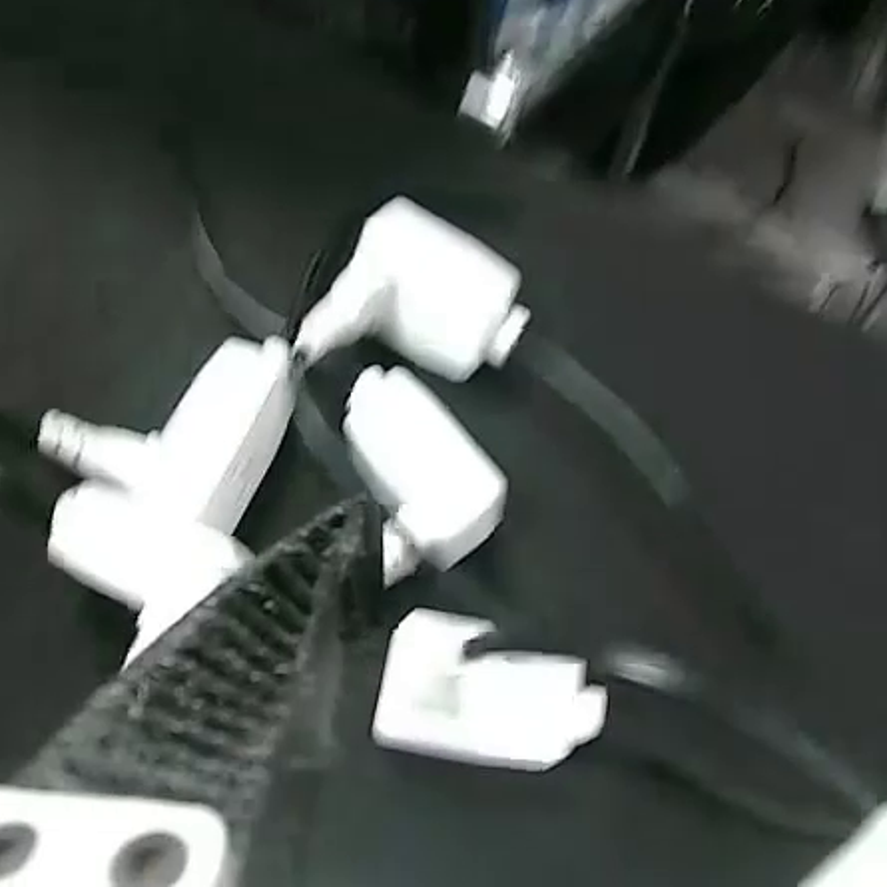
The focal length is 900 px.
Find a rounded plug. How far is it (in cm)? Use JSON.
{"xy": [421, 463], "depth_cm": 24.3}
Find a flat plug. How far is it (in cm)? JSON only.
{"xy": [485, 698], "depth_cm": 23.6}
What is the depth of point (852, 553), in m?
0.268
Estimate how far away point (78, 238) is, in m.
0.292
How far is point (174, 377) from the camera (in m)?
0.274
